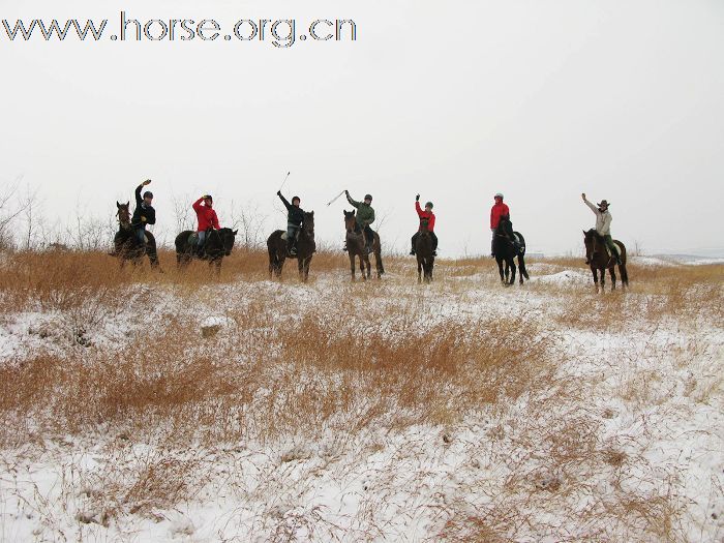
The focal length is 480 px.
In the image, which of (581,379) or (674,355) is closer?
(581,379)

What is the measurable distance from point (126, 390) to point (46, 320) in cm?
329

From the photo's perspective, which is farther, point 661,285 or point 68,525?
point 661,285

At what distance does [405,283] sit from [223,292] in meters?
5.61

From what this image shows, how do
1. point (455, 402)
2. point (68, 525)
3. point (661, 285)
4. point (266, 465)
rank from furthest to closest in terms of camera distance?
point (661, 285) → point (455, 402) → point (266, 465) → point (68, 525)

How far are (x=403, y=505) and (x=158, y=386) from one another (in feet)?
9.47

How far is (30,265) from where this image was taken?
29.4 ft

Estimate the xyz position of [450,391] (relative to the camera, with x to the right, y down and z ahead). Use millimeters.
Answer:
(1002, 1359, 5449)

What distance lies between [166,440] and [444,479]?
248cm

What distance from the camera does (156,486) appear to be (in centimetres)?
369

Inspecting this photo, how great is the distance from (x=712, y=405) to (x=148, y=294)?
29.5 ft

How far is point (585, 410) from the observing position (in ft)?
16.0

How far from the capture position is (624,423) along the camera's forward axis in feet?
16.2

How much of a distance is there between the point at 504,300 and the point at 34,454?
9730mm

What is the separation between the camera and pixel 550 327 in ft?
27.9

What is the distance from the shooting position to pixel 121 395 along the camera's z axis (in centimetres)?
490

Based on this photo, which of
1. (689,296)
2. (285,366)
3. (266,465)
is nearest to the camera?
(266,465)

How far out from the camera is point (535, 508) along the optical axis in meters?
3.65

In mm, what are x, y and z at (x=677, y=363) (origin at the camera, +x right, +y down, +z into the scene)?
(4234, 1234, 6445)

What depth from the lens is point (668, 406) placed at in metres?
5.23

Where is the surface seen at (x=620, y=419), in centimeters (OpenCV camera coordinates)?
(271, 155, 505)

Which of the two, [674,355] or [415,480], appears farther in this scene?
[674,355]

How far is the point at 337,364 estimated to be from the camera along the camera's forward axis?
6.23 m
